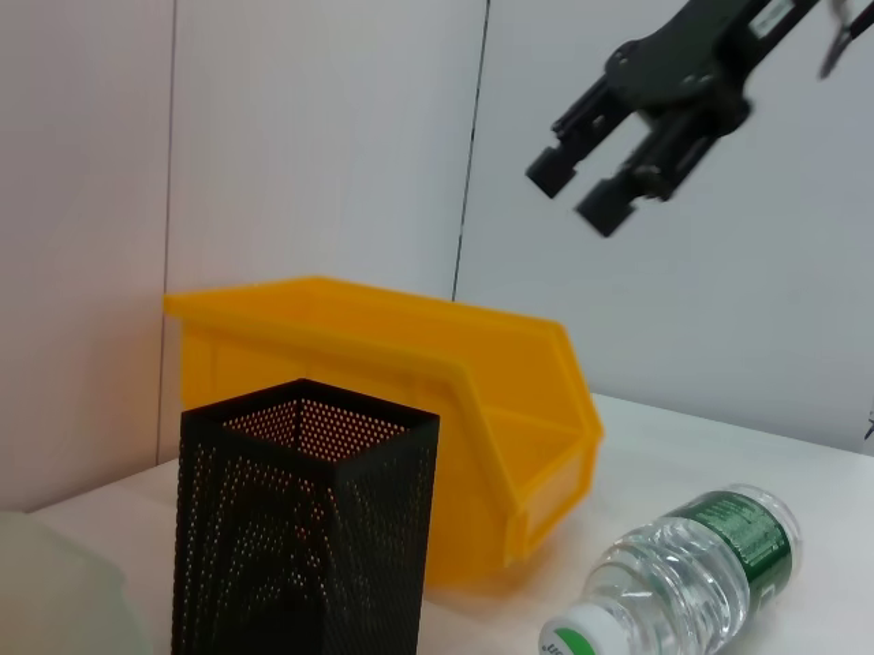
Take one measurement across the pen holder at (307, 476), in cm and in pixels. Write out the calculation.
Real span ≈ 9.4 cm
Edge pixels: (178, 514), (428, 525)
Span in the image = √((428 − 178)² + (525 − 514)²) = 250 px
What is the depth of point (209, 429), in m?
0.29
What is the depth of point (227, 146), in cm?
53.9
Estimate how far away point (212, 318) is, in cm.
43.5
